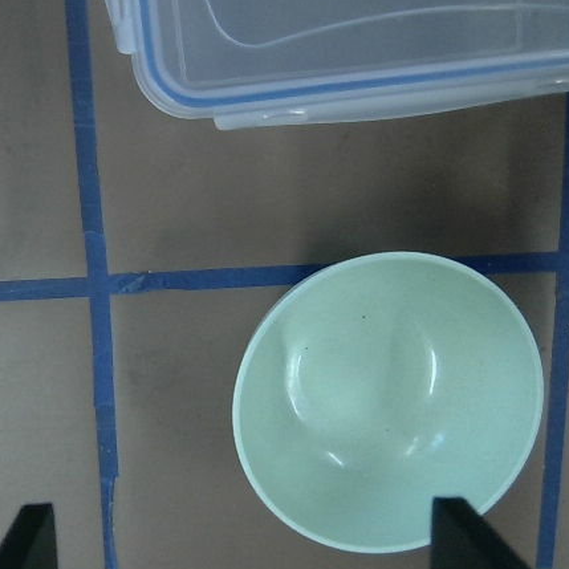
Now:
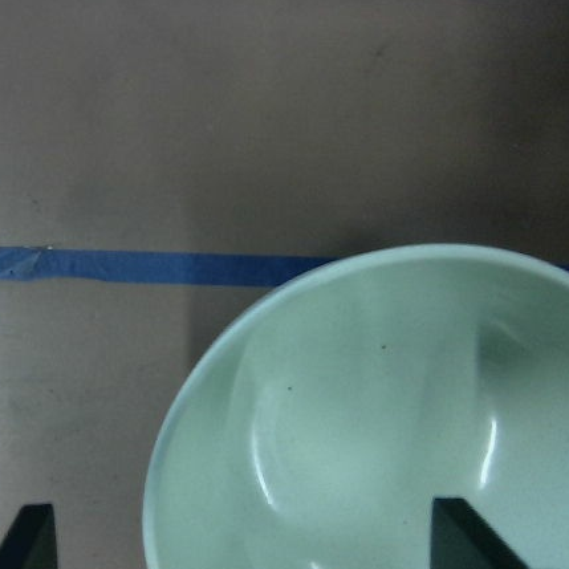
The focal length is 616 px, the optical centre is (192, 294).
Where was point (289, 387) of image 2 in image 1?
[306, 348]
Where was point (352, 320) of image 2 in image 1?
[342, 301]
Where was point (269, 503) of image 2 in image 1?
[301, 422]
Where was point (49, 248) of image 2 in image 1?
[149, 272]
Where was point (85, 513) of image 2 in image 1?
[180, 442]
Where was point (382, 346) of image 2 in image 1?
[362, 317]
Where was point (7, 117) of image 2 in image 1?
[120, 193]
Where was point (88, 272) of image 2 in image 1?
[174, 285]
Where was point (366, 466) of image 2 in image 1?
[359, 394]
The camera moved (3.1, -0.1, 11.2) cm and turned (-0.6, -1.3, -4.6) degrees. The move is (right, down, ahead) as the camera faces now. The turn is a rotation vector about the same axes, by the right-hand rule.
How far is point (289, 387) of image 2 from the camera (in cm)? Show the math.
In image 1: (306, 348)
Lens distortion: small
Without the rotation = (306, 348) rotated by (0.6, 1.3, 4.6) degrees = (316, 351)
Shift in y = 351 - 387 = -36 px
Pixels from centre = 351 - 294 = 57 px
Depth = (focal length * move down - pixels from centre * move ahead) / shift = (616 * (-0.1) - 57 * 11.2) / (-36) = (-61.6 - 638.4) / (-36) = -700 / (-36) = 19.4 cm
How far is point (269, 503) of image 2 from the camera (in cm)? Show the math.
In image 1: (301, 422)
Lens distortion: small
Without the rotation = (301, 422) rotated by (0.6, 1.3, 4.6) degrees = (305, 425)
Shift in y = 425 - 503 = -78 px
Pixels from centre = 425 - 294 = 131 px
Depth = (focal length * move down - pixels from centre * move ahead) / shift = (616 * (-0.1) - 131 * 11.2) / (-78) = (-61.6 - 1467.2) / (-78) = -1528.8 / (-78) = 19.6 cm
